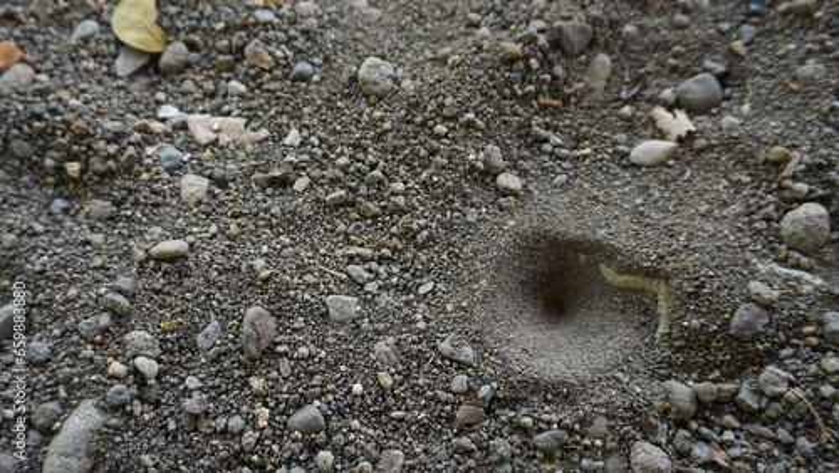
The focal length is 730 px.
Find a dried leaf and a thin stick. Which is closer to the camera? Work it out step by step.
Dried leaf: at (222, 129), depth ≈ 19.5 cm
Thin stick: at (818, 418), depth ≈ 15.7 cm
Compare the depths: 15.7 < 19.5
Closer: thin stick
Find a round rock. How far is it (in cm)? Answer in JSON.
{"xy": [806, 228], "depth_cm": 17.0}
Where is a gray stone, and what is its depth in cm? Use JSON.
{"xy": [257, 331], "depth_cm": 16.6}
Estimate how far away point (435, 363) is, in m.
0.168
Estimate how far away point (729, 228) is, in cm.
17.7
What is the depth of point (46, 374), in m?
0.166
